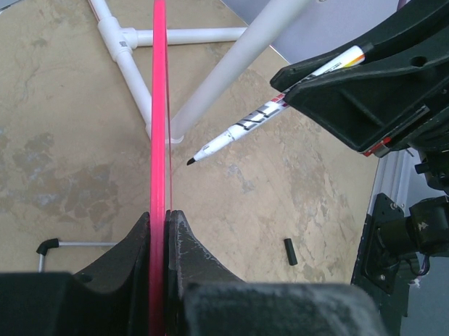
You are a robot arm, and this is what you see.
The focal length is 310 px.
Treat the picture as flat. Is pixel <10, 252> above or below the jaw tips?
below
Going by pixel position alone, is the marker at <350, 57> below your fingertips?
no
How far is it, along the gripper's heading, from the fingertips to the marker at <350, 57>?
3.7in
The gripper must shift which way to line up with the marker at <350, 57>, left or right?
right
